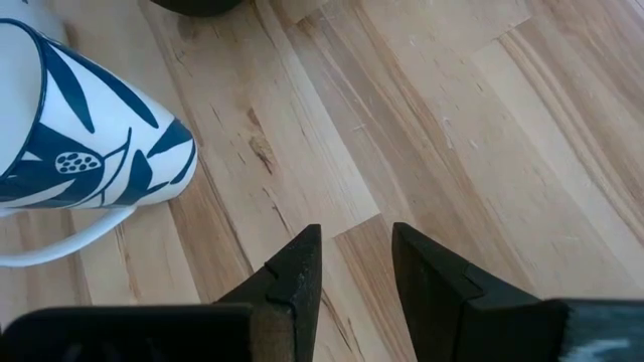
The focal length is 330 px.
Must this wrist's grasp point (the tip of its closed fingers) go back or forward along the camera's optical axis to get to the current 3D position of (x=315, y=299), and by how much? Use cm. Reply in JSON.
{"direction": "back", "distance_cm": 2.1}

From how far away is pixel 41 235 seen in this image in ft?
0.868

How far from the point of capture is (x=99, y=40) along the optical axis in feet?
0.932

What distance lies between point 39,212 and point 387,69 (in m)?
0.302

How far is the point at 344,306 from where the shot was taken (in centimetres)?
18.6

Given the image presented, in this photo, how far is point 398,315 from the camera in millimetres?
177

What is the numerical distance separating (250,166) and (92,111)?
9.3cm

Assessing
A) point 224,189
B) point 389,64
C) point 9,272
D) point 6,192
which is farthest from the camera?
point 9,272

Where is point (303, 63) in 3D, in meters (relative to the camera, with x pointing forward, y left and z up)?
(0.220, 0.016, 0.080)

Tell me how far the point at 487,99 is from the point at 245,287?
0.563 ft

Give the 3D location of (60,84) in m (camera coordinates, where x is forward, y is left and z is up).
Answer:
(0.136, 0.112, 0.041)

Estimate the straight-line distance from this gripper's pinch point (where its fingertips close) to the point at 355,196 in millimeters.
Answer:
86

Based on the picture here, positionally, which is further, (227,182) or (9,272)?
(9,272)

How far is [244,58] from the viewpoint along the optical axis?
23.5cm

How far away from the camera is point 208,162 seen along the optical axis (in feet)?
0.752

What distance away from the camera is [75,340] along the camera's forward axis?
35mm

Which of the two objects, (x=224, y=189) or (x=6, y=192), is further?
(x=224, y=189)

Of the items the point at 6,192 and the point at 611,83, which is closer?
the point at 6,192

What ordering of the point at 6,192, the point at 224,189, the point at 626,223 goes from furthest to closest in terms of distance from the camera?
the point at 224,189, the point at 626,223, the point at 6,192

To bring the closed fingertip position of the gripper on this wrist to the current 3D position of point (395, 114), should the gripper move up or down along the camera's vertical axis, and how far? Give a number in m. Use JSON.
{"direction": "up", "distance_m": 0.059}

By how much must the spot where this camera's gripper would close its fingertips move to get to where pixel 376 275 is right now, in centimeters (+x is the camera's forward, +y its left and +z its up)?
(7.5, -1.7, -3.4)

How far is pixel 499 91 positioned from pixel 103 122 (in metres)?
0.205

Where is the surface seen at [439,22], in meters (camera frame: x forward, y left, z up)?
(0.197, -0.068, 0.097)

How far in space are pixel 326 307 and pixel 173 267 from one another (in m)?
0.112

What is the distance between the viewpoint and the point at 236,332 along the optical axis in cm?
3.5

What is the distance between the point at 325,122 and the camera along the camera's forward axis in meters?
0.208

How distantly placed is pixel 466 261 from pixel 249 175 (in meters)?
0.168
